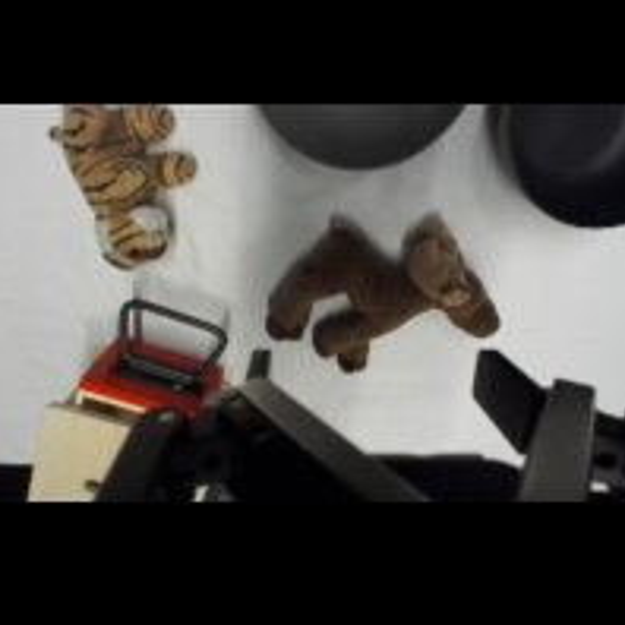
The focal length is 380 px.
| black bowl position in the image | (576,162) |
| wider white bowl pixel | not in view |
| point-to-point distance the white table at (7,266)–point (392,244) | 0.387 m |
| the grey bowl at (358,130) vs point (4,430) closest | the grey bowl at (358,130) |
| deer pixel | (377,295) |
